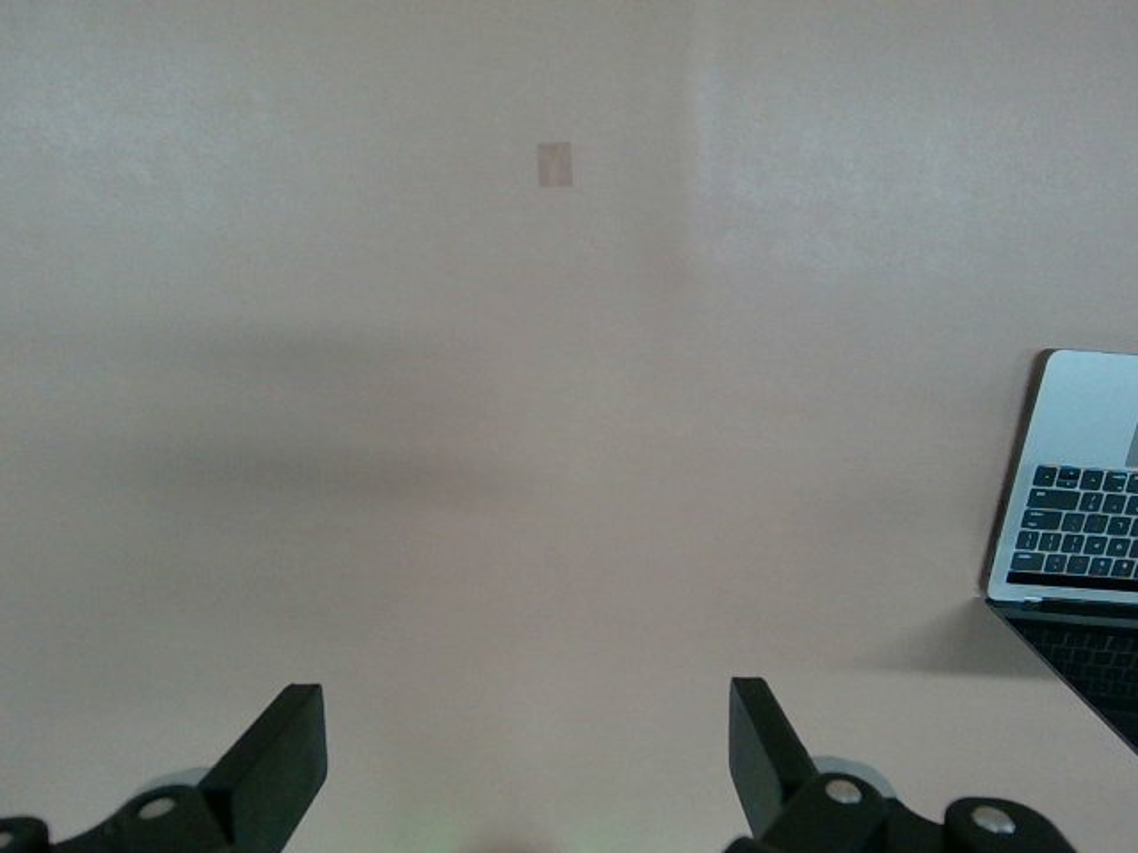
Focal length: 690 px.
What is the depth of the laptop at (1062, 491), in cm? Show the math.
Actual size ~ 23.8 cm
Endpoints: (1062, 350), (1062, 676)
Size in pixels = 676 - 350 = 326 px
Depth = focal length * actual size / size in pixels = 690 * 23.8 / 326 = 50.4 cm
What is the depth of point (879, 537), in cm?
56.0
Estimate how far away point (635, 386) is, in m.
0.527
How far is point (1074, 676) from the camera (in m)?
0.478
